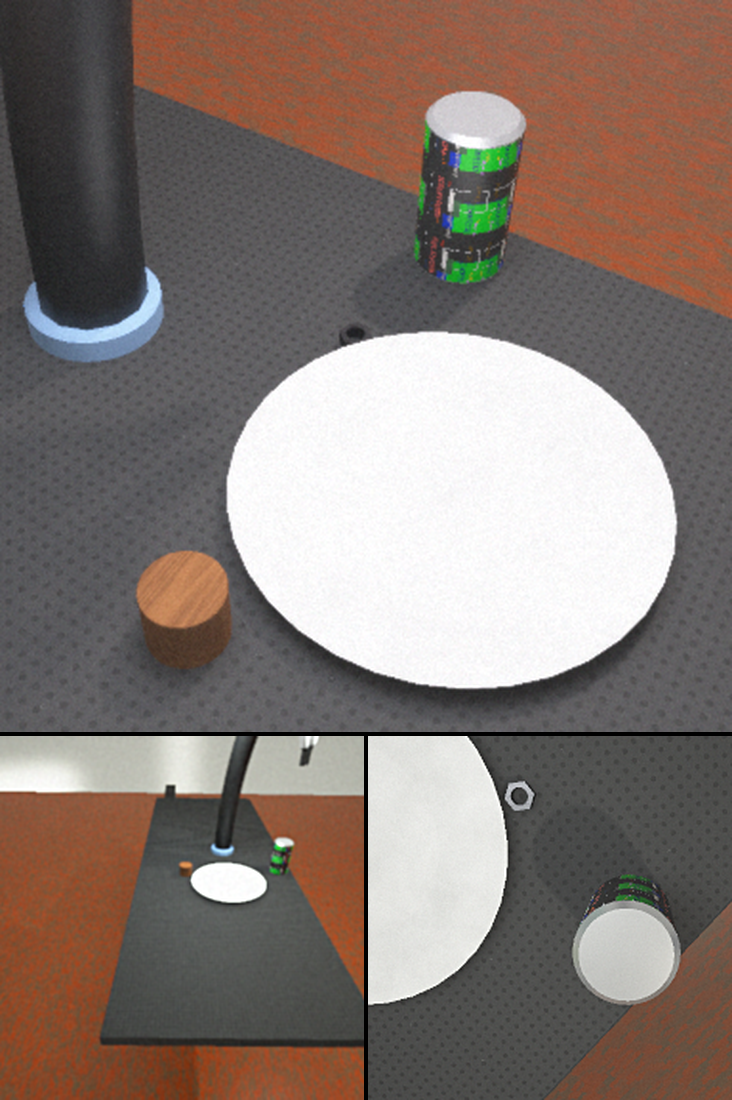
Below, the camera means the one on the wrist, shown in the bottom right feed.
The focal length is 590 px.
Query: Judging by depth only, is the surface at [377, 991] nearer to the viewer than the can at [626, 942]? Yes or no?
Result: No
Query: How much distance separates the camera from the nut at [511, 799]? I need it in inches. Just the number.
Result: 18.2
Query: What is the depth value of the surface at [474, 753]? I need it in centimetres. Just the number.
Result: 45.3
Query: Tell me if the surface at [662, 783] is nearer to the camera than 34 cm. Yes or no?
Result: No
